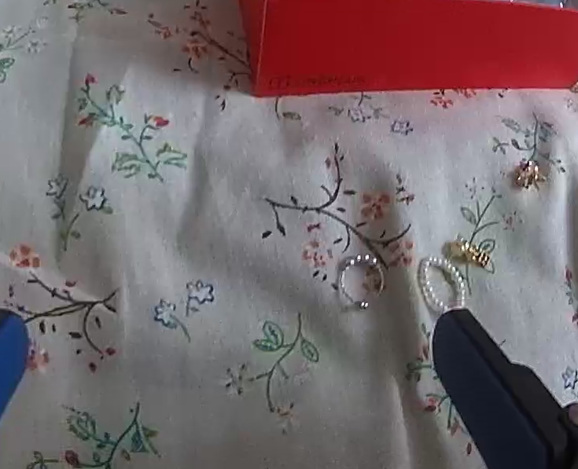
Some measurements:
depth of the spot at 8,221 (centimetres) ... 15.1
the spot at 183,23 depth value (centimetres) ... 19.4
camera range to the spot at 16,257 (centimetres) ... 14.7
